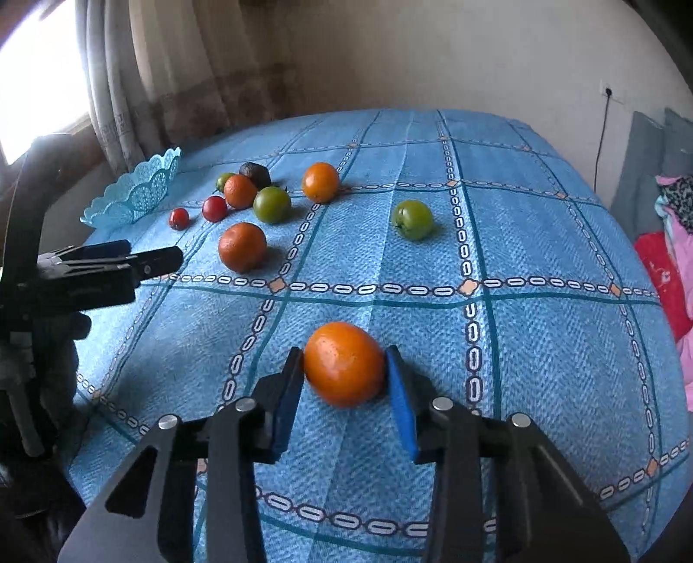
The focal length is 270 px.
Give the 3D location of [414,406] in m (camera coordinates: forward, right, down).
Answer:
(0.077, 0.023, 0.038)

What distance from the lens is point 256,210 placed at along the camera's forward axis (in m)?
0.23

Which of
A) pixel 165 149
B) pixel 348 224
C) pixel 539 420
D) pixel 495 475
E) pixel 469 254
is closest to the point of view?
pixel 495 475

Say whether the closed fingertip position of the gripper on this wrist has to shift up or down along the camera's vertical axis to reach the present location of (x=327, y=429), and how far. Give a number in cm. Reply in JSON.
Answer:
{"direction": "down", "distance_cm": 3.1}

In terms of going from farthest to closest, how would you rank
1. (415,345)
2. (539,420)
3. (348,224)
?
1. (348,224)
2. (415,345)
3. (539,420)

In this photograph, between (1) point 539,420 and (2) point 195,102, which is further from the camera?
(2) point 195,102

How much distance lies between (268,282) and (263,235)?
0.04m

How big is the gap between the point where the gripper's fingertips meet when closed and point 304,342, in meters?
0.03

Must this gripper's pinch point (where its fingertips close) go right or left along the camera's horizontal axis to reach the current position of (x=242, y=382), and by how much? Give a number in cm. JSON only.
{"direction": "left", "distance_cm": 5.7}

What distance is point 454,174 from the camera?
239mm

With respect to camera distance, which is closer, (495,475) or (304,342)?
(495,475)

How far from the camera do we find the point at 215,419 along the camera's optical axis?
0.07 metres

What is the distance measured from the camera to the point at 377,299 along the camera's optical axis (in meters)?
0.16

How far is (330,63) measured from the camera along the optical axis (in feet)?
2.92

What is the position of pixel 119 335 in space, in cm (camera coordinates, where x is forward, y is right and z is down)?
(17.4, -20.1, 4.4)

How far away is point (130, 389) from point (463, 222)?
11.09 inches

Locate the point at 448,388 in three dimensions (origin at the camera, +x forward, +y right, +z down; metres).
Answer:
(0.112, 0.049, 0.048)

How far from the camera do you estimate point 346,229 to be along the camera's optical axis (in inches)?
8.34

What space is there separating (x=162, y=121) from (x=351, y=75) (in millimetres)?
850

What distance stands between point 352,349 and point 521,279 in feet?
0.37

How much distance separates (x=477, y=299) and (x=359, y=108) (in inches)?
47.81

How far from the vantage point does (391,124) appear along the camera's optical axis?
0.39 metres

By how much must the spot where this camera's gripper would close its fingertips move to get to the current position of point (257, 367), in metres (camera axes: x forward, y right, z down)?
(0.011, -0.050, 0.009)

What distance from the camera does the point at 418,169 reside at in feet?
0.86

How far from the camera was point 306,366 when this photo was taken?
0.12 meters

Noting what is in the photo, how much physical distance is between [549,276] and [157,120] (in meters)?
0.80

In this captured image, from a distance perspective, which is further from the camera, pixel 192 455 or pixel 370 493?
pixel 370 493
